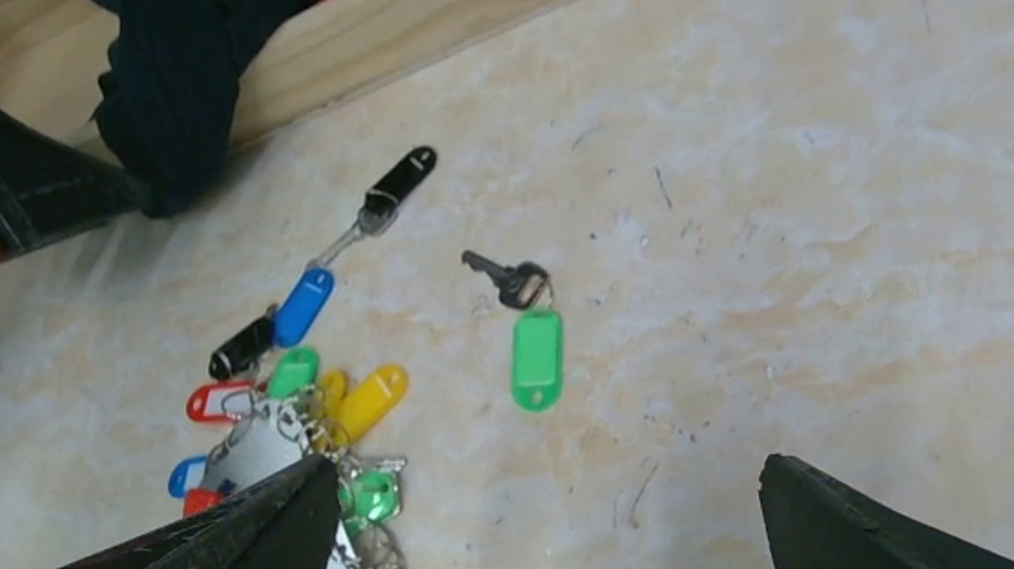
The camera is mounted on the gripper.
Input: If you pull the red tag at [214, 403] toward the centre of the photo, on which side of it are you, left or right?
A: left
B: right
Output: B
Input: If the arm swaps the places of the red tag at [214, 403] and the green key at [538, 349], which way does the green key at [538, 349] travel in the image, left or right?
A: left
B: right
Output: A
